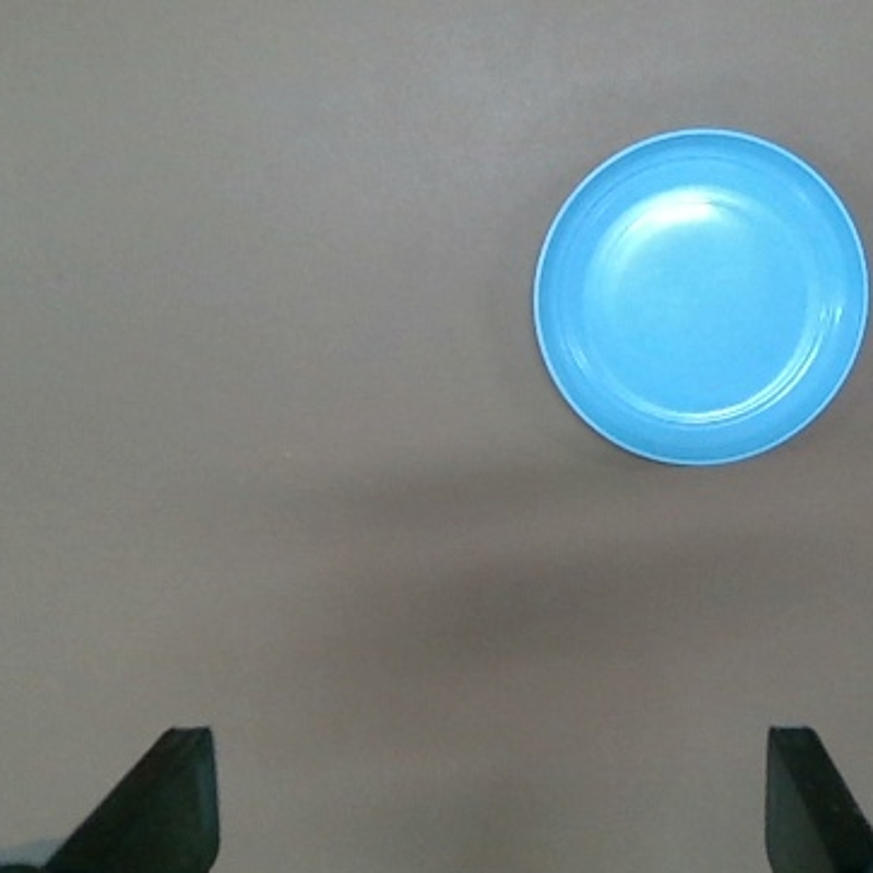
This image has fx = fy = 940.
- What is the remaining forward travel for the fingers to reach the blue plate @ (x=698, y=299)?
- 41.0cm.
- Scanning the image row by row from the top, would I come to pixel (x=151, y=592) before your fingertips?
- Yes.
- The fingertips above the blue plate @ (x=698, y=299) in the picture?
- No.
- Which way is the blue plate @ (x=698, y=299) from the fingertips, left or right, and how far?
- 9.7cm to the right.
